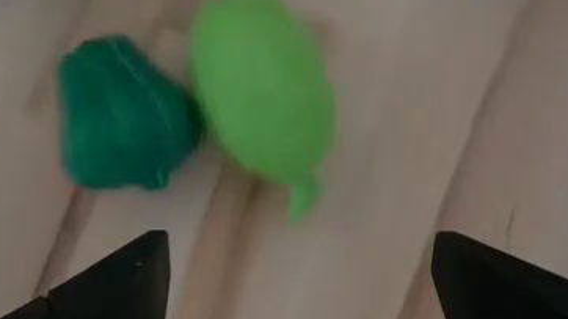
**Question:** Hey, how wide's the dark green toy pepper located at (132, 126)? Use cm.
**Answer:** 4.6 centimeters or so.

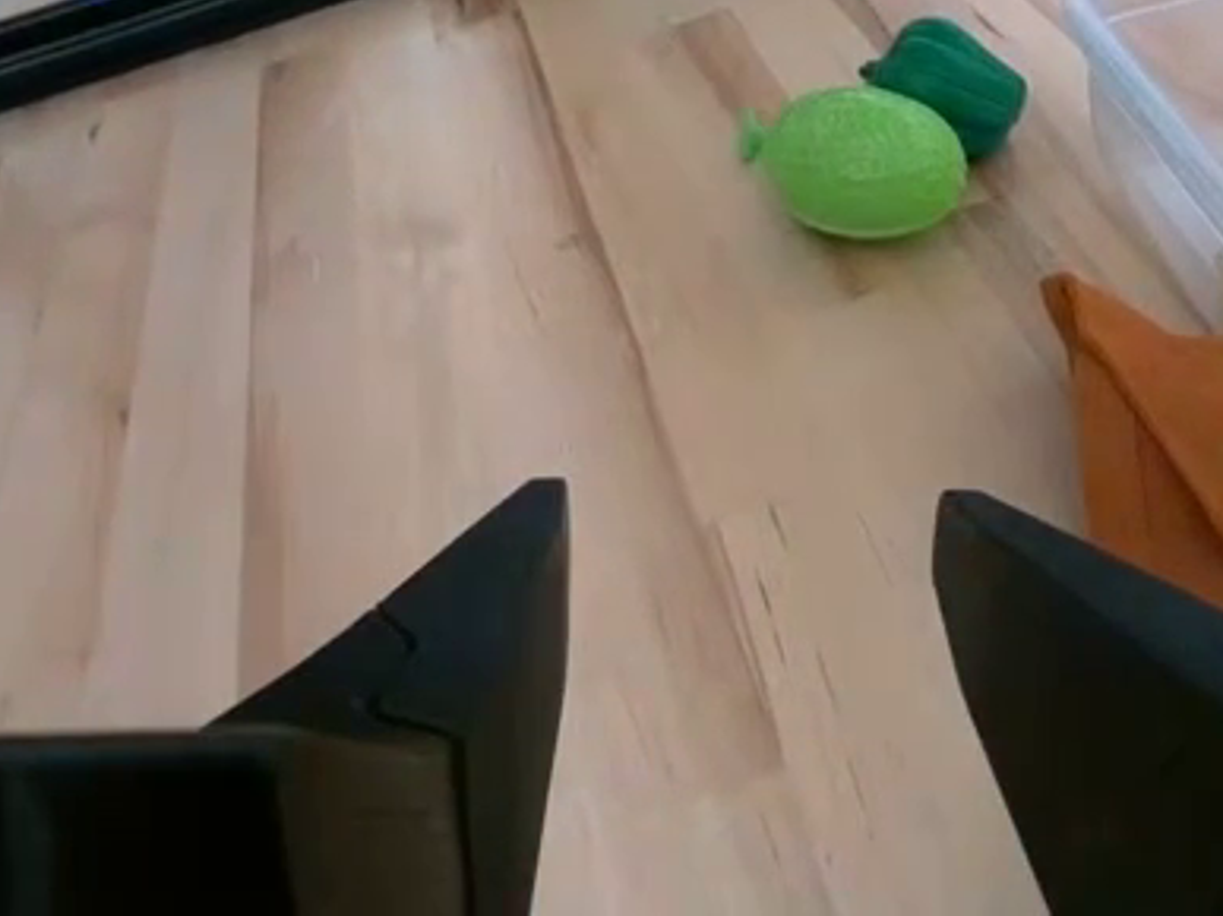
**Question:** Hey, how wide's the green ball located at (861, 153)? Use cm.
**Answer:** 4.9 centimeters or so.

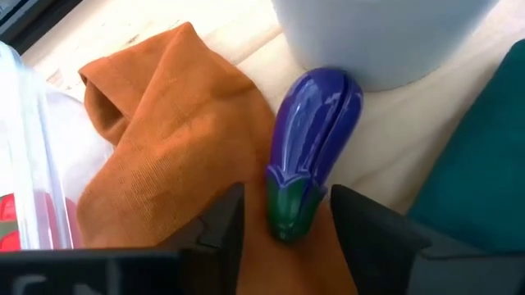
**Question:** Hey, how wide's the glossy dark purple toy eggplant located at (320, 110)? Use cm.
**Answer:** 2.5 centimeters or so.

